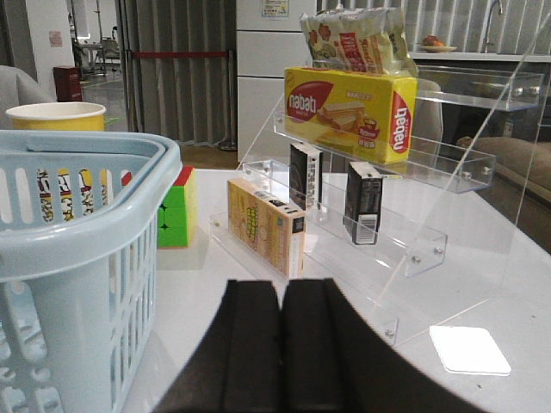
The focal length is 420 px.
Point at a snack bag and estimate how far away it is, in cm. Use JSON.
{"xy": [358, 39], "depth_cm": 49.9}
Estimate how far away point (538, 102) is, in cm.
40.3
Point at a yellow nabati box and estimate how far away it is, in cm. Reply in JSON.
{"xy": [355, 114], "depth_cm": 48.3}
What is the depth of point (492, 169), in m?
0.411
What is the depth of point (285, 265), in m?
0.495
